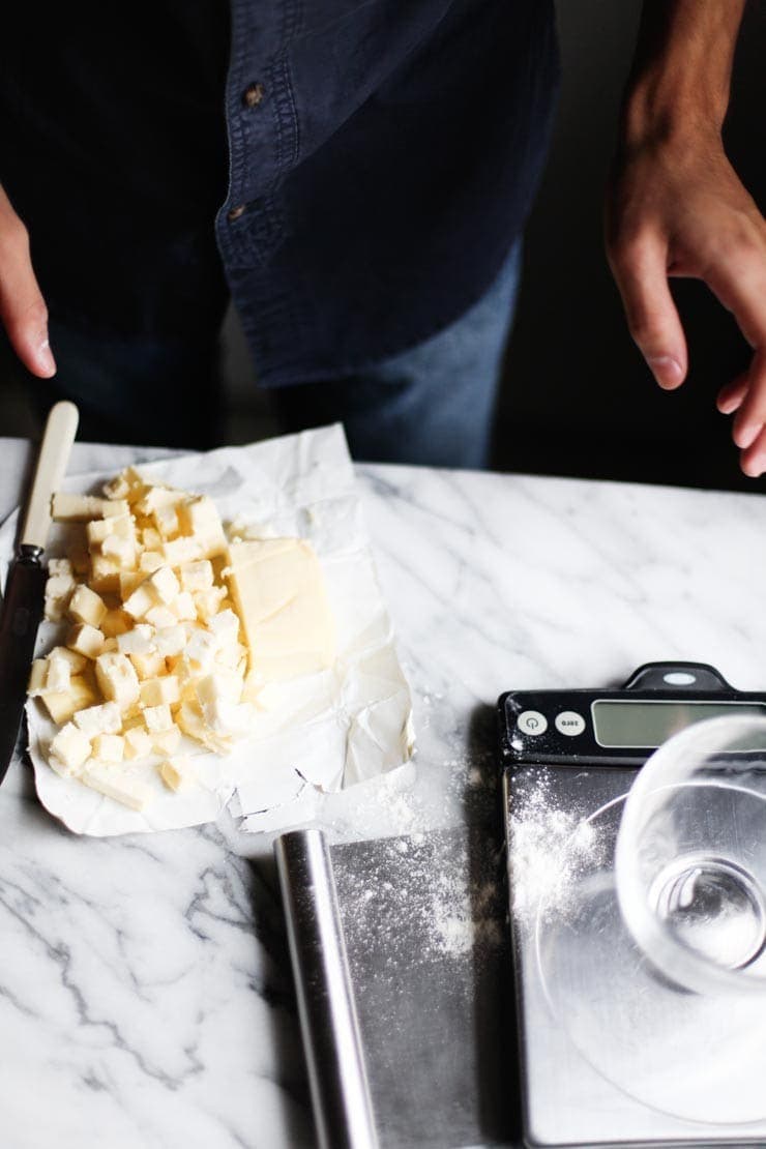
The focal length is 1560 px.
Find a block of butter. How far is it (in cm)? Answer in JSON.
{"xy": [282, 608], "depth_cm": 80.0}
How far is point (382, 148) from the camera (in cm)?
87.5
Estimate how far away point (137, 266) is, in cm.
93.1
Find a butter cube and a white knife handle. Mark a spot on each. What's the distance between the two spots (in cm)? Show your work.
Butter cube: at (116, 786), depth ≈ 75.7 cm
White knife handle: at (50, 472), depth ≈ 85.3 cm
Gap in the image plane ≈ 16.7 cm
Depth gap = 85.3 − 75.7 = 9.6 cm
Distance = √(gap in the image plane² + depth gap²) = √(16.7² + 9.6²) = 19.3 cm
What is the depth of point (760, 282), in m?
0.77
